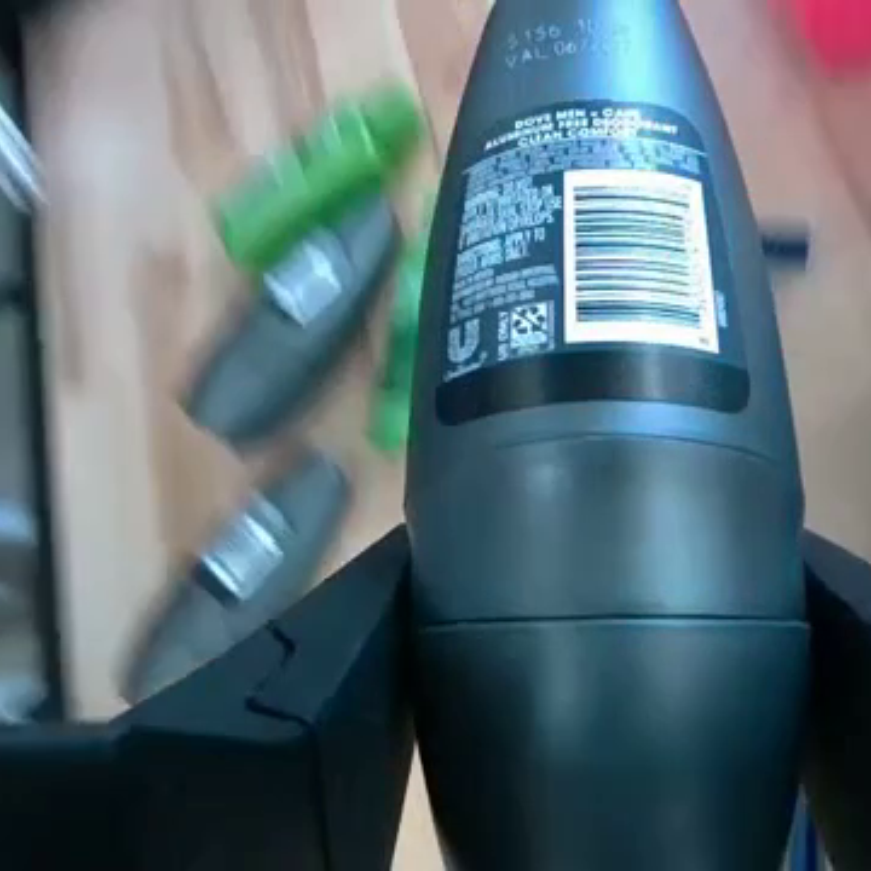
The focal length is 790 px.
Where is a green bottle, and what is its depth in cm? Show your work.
Pixel: (332, 168)
Endpoints: (223, 243), (415, 104)
Apparent span = sqrt((415 - 223)^2 + (243 - 104)^2) = 237 px
Real span ≈ 10.0 cm
Depth = focal length * real span / apparent span = 790 * 10.0 / 237 = 33.3 cm
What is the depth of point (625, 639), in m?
0.065
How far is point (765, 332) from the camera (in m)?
0.080
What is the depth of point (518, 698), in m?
0.066
